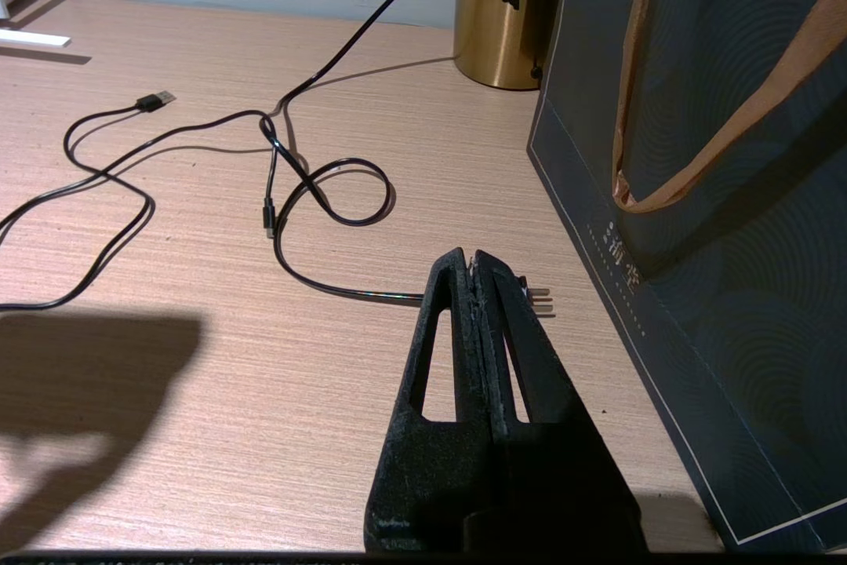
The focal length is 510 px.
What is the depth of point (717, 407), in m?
0.26
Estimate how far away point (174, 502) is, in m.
0.26
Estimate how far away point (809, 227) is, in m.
0.19
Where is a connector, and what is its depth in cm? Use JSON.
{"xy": [151, 103], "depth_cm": 46.7}
